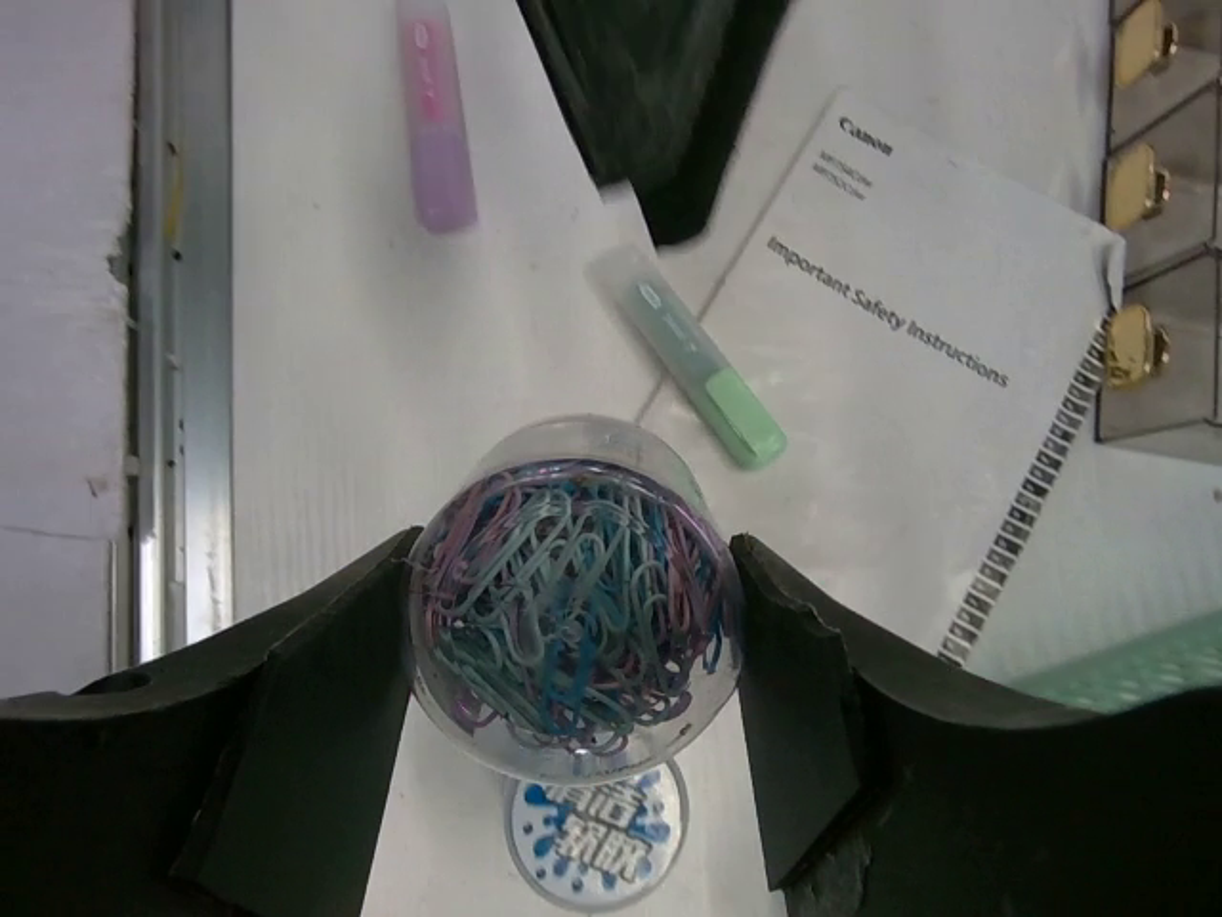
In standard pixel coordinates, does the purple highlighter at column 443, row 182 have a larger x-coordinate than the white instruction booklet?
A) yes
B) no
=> B
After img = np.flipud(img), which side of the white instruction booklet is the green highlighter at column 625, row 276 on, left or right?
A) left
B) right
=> A
